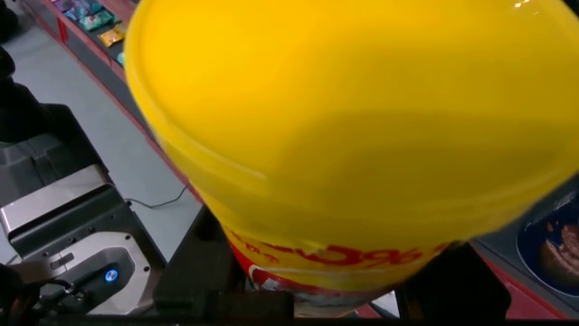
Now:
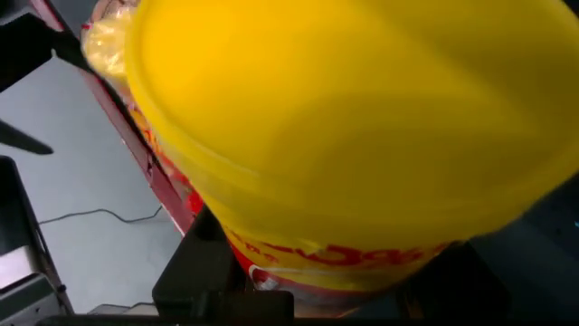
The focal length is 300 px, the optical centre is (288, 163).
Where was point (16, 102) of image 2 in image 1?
hidden
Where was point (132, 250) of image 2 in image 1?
[160, 232]
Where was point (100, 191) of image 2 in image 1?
[122, 183]
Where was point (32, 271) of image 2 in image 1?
[102, 184]
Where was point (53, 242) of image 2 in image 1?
hidden
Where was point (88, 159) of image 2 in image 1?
[107, 155]
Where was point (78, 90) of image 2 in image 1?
[89, 94]
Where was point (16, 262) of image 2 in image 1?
[89, 176]
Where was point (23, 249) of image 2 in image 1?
[91, 168]
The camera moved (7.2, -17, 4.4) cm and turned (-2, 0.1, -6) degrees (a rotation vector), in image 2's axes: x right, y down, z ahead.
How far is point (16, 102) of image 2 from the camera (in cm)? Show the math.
In image 1: hidden, so can't triangulate
Depth ≈ 161.3 cm
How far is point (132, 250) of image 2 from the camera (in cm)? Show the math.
In image 1: (160, 232)
Lens distortion: small
Without the rotation = (160, 232) rotated by (2, -0.1, 6) degrees = (154, 207)
Disparity in y = 207 − 250 = -43 px
Pixels from centre = 207 − 163 = 44 px
Depth = (focal length × move down − pixels from centre × move ahead) ÷ disparity = (300 × (-17) − 44 × 4.4) ÷ (-43) = (-5100 − 193.6) ÷ (-43) = -5293.6 ÷ (-43) = 123.1 cm
